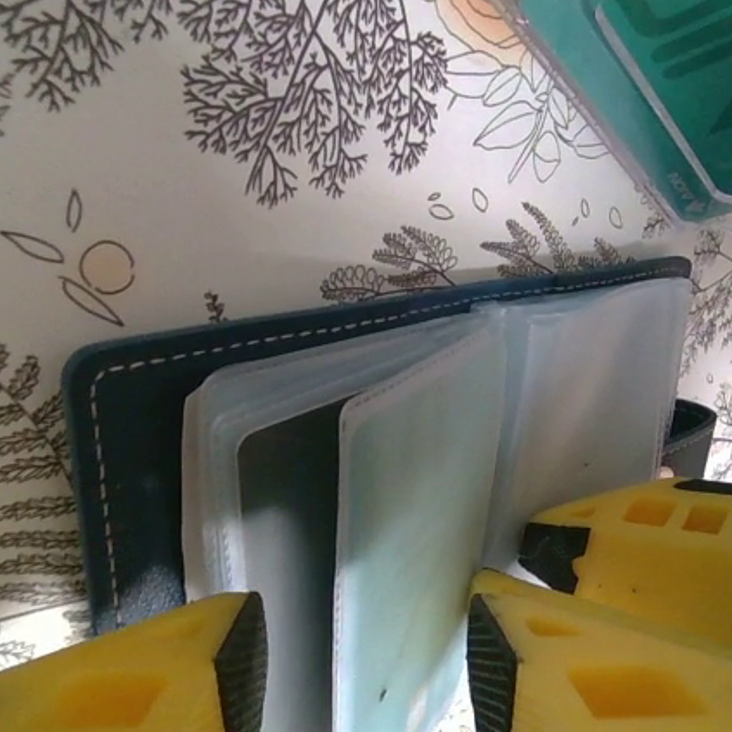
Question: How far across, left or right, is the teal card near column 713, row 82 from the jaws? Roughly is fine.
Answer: That's 0.06 m right.

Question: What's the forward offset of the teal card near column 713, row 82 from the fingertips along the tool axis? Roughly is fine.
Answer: Still 0.07 m.

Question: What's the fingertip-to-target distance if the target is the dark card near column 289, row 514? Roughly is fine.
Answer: 0.02 m from the fingertips.

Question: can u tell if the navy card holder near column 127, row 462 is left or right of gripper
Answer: Confirmed: left.

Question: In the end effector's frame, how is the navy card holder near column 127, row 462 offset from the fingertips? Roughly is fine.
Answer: Shift 0.03 m left, 0.02 m up and 0.01 m forward.

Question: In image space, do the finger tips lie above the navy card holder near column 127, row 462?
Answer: No.

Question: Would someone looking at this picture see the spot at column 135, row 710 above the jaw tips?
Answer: No.

